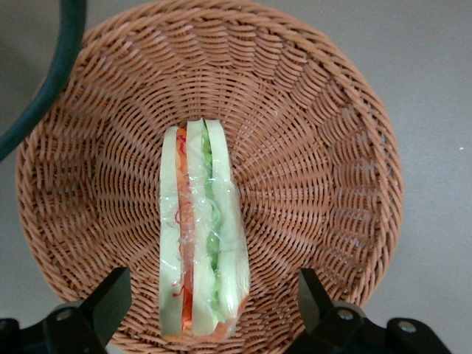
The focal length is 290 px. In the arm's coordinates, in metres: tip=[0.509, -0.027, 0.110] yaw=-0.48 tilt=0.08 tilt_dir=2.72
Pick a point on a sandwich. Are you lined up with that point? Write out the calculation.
Sandwich: at (200, 232)
Where the gripper would land: (216, 272)
Gap right in the image ≈ -0.011 m
Gap up in the image ≈ 0.019 m
Image right, in the arm's axes = (cos(yaw), sin(yaw)) = (cos(-0.48), sin(-0.48)) = (0.887, -0.462)
Image up, in the arm's axes = (-sin(yaw), cos(yaw)) = (0.462, 0.887)
Move = gap right × image right + gap up × image up = -0.011 × (0.887, -0.462) + 0.019 × (0.462, 0.887) = (-0.001, 0.022) m
Goal = tip + move = (0.509, -0.027) + (-0.001, 0.022) = (0.508, -0.005) m
Length of the move = √((-0.001)² + 0.022²) = 0.022 m
Lined up (within 0.02 m)? 0.022 ≥ 0.02, so no
